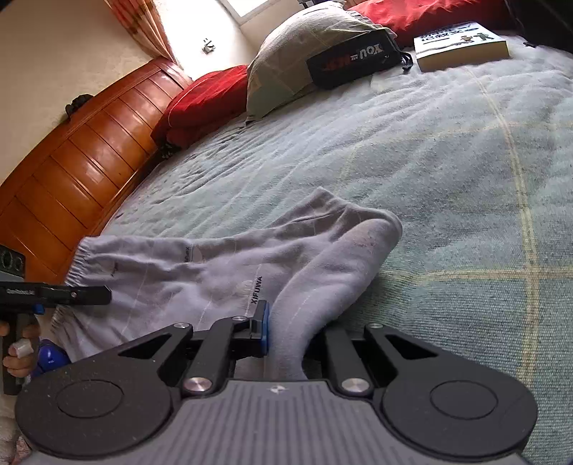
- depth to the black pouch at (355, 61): 44.8 cm
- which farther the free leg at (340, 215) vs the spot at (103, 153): the spot at (103, 153)
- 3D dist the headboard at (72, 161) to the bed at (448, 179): 134.9 cm
